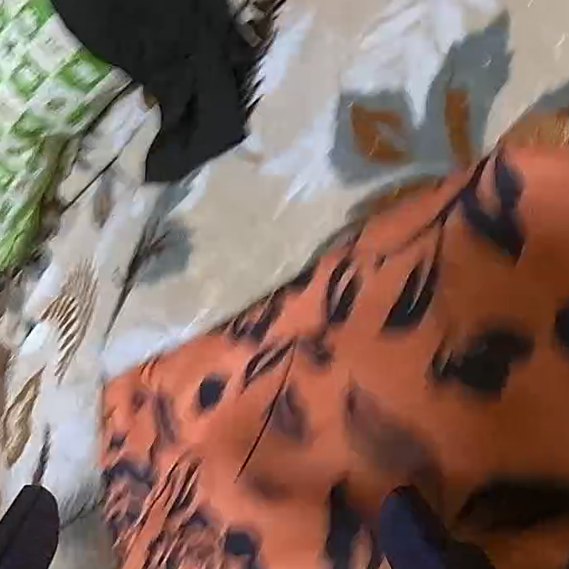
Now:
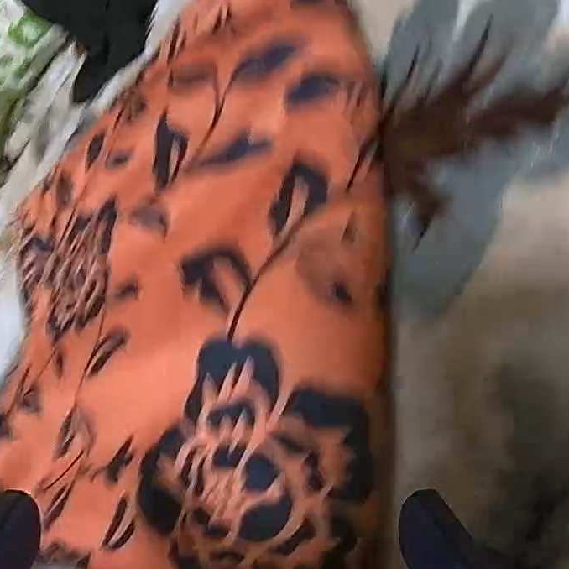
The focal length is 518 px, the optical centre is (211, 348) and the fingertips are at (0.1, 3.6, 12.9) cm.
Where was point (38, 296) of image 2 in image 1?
[131, 541]
